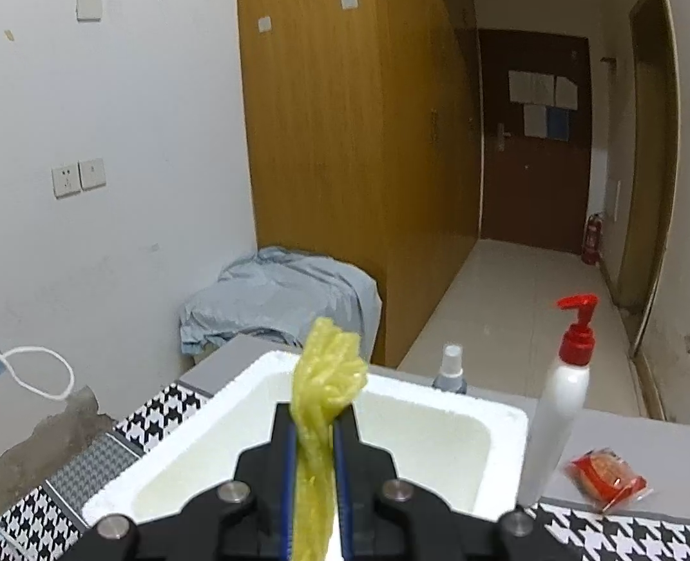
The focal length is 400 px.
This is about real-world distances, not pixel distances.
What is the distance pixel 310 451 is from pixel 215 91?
59.03 inches

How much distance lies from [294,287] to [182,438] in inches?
46.62

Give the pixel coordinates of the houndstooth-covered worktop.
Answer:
(654, 558)

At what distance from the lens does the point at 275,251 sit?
162.3cm

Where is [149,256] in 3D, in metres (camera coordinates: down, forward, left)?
(-0.088, 1.179, 0.633)

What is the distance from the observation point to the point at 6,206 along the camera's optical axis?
2.346 feet

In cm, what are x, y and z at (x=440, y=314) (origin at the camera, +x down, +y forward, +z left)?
(19.7, 228.5, -56.8)

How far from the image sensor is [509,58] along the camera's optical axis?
2968mm

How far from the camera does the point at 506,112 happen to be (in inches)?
125.32

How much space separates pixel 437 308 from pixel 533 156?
1.956m

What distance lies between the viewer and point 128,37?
3.035 feet

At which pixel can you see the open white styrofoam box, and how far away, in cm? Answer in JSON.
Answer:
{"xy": [502, 421], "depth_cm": 19.8}

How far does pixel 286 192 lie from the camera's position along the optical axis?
1531mm

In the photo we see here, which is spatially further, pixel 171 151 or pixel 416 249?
pixel 416 249

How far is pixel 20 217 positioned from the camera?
75.8cm

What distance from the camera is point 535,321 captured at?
7.153 ft

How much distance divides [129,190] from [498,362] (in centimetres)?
173.6

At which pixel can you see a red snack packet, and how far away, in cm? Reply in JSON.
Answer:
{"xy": [605, 476], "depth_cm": 29.0}

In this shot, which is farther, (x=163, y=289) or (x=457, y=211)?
(x=457, y=211)

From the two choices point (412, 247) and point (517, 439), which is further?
point (412, 247)
